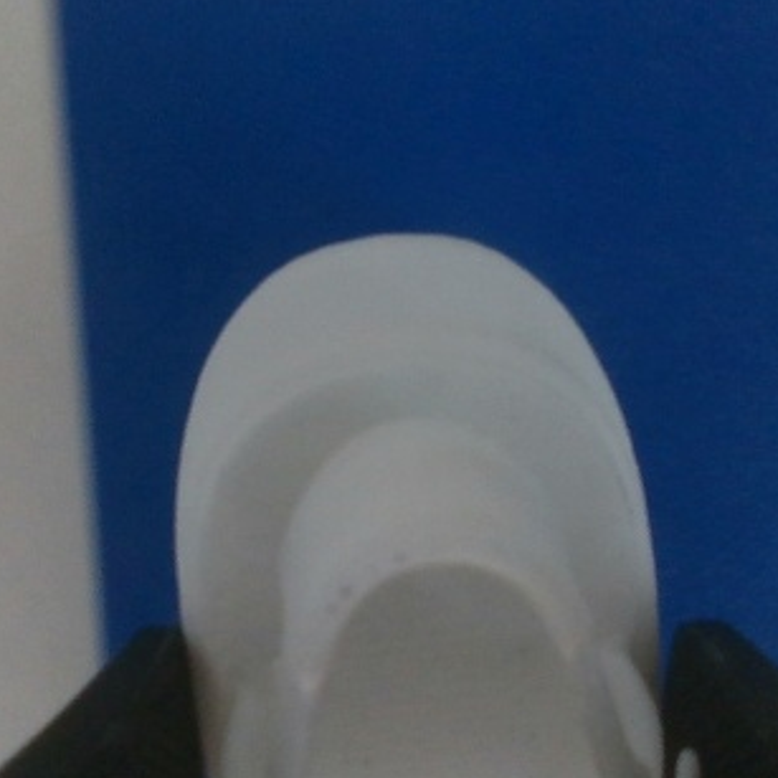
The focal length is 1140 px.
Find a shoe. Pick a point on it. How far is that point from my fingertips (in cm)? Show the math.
Where the fingertips would meet: pixel (438, 717), depth ≈ 11.9 cm
Shoe: pixel (416, 513), depth ≈ 14.9 cm
Ahead = object depth - fingertip depth = 14.9 - 11.9 = 3.0 cm
Right of the fingertips ≈ -0.2 cm
Down from the fingertips ≈ -1.9 cm
Total distance = √(ahead² + right² + down²) = √(3.0² + (-0.2)² + (-1.9)²) = 3.6 cm
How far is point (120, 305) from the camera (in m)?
0.15
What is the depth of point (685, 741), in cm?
11.2
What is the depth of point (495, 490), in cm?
15.2
